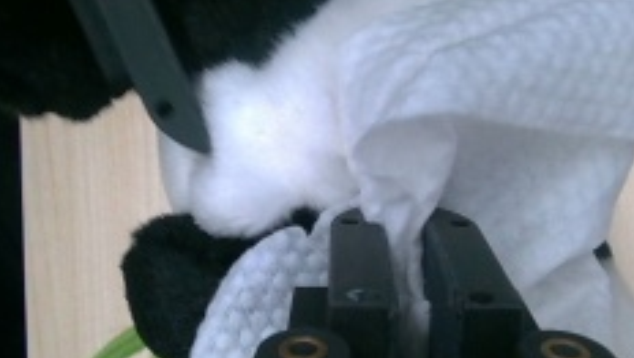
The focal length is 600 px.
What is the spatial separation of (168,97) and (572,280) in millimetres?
84

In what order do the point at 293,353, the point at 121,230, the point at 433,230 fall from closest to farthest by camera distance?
the point at 293,353
the point at 433,230
the point at 121,230

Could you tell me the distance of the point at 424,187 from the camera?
9.9 centimetres

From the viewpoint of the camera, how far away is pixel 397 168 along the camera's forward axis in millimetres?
96

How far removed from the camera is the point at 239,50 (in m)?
0.110

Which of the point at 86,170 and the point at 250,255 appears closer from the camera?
the point at 250,255

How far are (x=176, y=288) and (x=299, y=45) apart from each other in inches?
2.10

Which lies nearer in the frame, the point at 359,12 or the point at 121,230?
the point at 359,12

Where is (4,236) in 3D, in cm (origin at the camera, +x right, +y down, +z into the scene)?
(-18.3, 3.4, 35.3)

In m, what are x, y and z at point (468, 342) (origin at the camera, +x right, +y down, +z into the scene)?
(0.019, 0.020, 0.072)

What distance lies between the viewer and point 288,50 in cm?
11.2

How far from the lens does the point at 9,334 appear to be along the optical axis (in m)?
0.336

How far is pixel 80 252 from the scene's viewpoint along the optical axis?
0.797 ft

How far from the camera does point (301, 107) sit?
4.22 inches

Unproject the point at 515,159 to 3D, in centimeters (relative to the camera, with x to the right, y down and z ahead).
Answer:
(3.3, -0.3, 9.8)

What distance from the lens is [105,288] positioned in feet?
0.777

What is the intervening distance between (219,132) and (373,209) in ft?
0.104

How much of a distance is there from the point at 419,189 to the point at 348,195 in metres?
0.013

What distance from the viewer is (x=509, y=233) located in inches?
4.38

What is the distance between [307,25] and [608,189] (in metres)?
0.062

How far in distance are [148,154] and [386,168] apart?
0.181m

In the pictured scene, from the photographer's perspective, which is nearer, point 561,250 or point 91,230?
point 561,250

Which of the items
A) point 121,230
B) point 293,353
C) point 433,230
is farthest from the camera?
point 121,230
